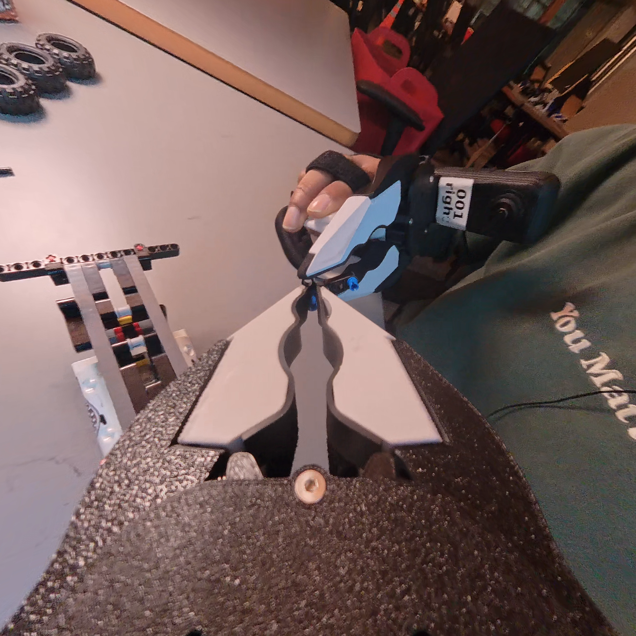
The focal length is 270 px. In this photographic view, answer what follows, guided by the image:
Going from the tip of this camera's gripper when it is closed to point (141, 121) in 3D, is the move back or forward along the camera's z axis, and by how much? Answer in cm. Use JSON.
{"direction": "forward", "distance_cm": 20.9}

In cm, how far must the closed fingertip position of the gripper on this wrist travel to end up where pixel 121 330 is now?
12.5

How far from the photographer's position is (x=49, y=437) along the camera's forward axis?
0.18m

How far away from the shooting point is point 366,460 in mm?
71

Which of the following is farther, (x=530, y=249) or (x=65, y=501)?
(x=530, y=249)

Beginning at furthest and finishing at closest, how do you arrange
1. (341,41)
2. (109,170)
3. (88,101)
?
1. (341,41)
2. (88,101)
3. (109,170)

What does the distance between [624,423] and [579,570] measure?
0.09 m

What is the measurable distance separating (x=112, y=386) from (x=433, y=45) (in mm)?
5389

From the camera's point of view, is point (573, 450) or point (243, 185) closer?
point (573, 450)

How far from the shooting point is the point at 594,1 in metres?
4.06

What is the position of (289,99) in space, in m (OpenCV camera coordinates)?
(-0.055, -0.428, 0.522)

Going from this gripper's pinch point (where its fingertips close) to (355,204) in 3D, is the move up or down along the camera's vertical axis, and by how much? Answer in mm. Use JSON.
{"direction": "up", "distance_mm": 54}

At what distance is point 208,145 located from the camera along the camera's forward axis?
15.57 inches

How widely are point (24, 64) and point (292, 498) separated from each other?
506 mm

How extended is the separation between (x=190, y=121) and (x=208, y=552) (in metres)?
0.53

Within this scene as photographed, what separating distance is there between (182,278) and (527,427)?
0.33m

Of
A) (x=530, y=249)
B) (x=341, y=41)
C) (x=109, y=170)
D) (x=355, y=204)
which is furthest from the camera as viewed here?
(x=341, y=41)

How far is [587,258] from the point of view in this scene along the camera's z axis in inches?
8.60

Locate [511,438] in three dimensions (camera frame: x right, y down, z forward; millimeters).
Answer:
(150, 93, 206)

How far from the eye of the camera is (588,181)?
0.782 ft

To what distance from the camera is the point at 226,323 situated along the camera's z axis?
27.1 cm

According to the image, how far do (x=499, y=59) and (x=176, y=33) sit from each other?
3.115 feet

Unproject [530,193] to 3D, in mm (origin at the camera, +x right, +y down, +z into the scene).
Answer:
(139, -81, 174)

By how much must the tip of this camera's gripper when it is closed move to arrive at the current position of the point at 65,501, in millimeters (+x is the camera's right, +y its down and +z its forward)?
(-158, 129, 14)

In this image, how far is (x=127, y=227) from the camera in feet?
0.91

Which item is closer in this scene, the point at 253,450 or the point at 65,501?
the point at 253,450

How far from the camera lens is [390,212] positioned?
0.18 metres
